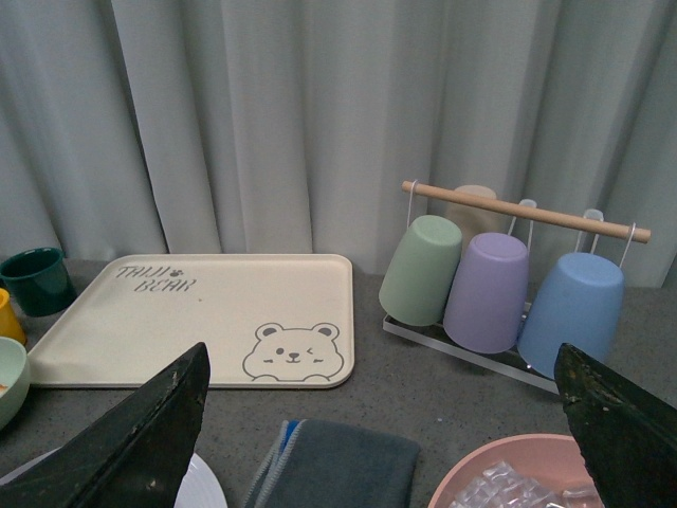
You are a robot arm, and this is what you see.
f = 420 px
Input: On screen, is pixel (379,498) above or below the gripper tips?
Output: Below
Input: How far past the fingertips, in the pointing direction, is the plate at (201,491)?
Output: 12.1 cm
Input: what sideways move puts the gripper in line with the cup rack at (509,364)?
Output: Right: 18.3 cm
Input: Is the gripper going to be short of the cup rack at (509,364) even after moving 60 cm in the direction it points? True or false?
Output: False
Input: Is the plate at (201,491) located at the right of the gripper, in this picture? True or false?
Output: False
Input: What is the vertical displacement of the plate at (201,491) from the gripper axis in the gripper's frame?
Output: Down: 26.1 cm
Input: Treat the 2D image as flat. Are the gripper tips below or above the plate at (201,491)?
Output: Above
